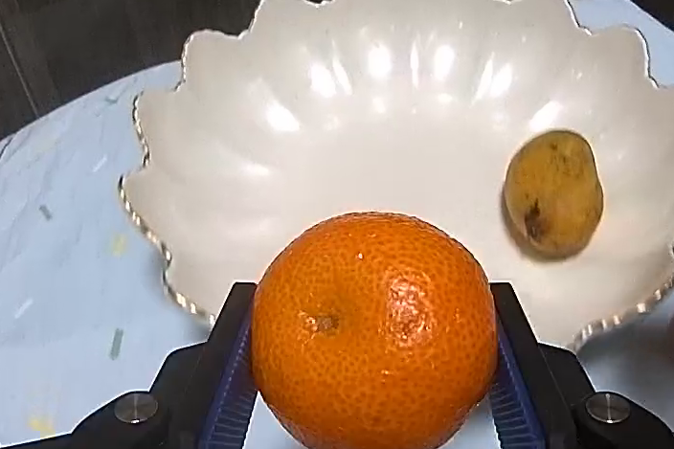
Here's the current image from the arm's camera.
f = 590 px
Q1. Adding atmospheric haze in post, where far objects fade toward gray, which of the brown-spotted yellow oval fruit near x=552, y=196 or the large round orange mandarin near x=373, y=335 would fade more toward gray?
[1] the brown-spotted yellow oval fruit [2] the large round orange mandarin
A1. 1

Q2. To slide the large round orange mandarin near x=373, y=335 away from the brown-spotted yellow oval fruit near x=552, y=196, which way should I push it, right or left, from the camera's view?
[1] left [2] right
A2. 1

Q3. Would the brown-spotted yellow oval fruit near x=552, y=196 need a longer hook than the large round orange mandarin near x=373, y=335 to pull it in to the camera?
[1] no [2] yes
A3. 2

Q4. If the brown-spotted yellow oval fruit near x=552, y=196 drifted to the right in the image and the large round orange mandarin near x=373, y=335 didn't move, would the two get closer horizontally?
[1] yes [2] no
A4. 2

